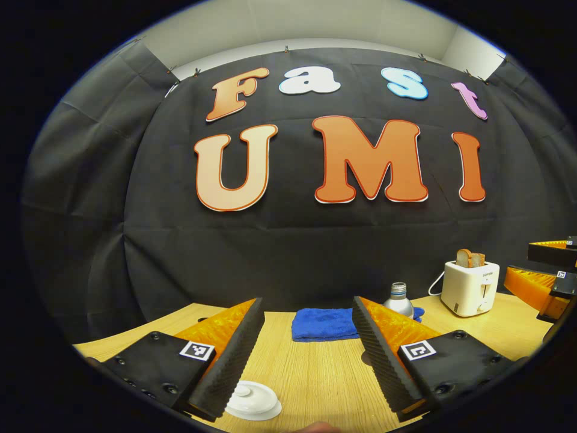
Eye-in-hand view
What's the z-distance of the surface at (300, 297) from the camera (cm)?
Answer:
57.7
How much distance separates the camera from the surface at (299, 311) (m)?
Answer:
0.543
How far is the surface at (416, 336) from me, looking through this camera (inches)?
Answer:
2.5
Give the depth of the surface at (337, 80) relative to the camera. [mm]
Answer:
542
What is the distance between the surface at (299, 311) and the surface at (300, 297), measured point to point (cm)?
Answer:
5.2
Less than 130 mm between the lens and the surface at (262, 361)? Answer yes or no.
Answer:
no
